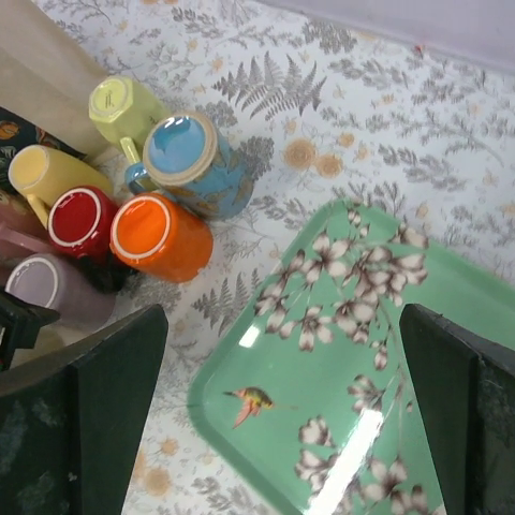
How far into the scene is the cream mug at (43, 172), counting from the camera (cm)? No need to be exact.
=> 48
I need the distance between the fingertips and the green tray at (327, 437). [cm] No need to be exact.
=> 32
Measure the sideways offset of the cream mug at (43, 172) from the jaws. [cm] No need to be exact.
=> left by 27
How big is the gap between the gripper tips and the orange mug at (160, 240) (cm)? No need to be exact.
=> 31
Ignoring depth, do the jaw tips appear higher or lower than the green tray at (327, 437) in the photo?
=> higher
